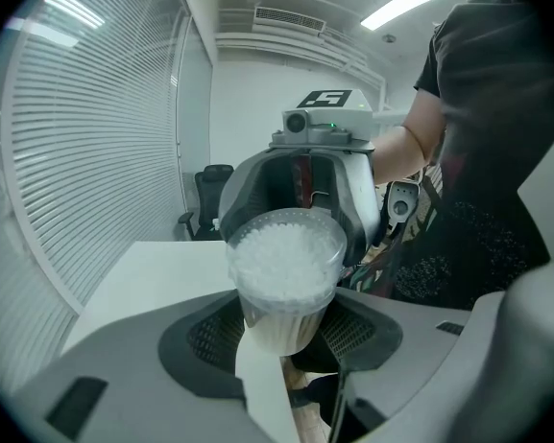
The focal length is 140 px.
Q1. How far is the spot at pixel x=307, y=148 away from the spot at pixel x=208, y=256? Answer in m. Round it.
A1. 0.52 m

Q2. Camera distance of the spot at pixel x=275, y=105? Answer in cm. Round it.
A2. 189 cm

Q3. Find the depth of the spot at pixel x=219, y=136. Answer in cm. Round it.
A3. 186 cm

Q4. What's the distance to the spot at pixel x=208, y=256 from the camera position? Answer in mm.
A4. 509 mm

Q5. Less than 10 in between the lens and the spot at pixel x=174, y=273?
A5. no

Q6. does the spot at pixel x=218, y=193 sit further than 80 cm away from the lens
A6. yes

